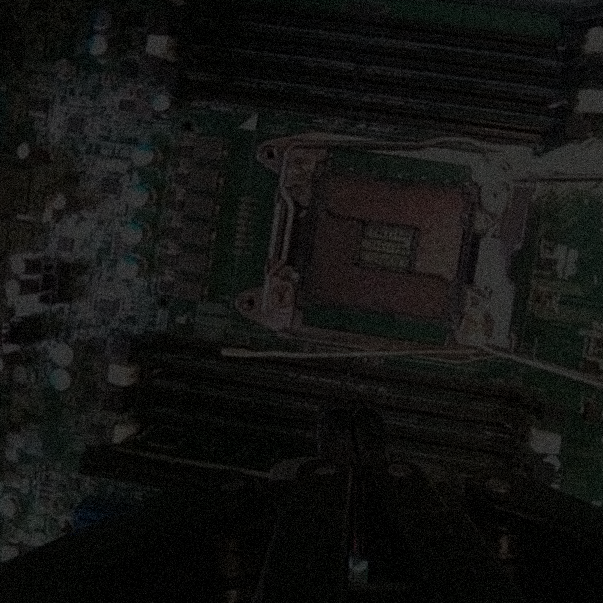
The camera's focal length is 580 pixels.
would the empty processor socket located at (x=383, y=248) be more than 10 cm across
Nope.
